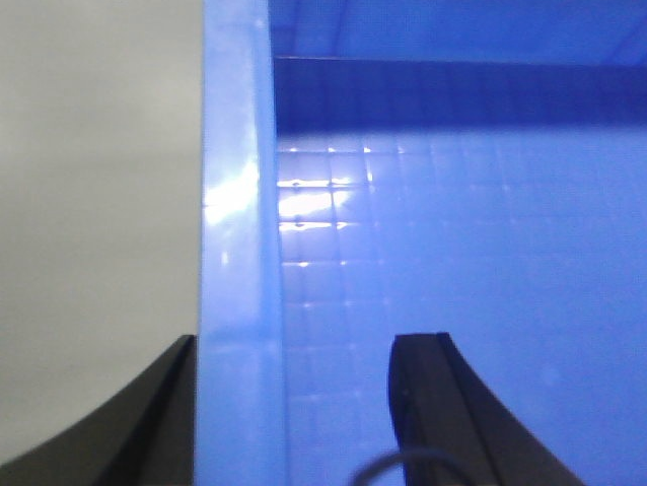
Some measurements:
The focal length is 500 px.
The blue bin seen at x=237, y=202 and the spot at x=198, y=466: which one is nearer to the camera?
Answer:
the spot at x=198, y=466
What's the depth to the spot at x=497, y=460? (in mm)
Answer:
76 millimeters
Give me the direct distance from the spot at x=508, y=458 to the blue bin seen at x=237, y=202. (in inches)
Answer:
3.8 inches
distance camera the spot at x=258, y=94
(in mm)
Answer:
162 millimeters
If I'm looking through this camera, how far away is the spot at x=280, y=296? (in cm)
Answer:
13.6 centimeters
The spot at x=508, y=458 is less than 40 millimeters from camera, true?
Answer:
nope
